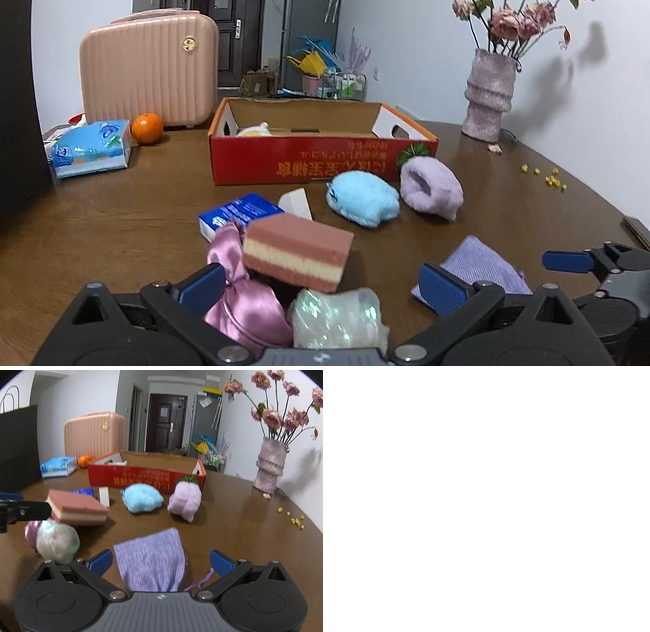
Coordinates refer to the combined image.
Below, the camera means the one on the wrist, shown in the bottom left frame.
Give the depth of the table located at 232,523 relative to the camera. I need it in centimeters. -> The table located at 232,523 sits about 30.8 centimeters away.
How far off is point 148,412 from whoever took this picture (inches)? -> About 153.0 inches.
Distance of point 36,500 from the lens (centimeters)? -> It's about 31.1 centimeters away.
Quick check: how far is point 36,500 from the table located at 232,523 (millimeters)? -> Roughly 513 millimeters in a straight line.
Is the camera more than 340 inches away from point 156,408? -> no
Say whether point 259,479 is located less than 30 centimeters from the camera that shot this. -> no
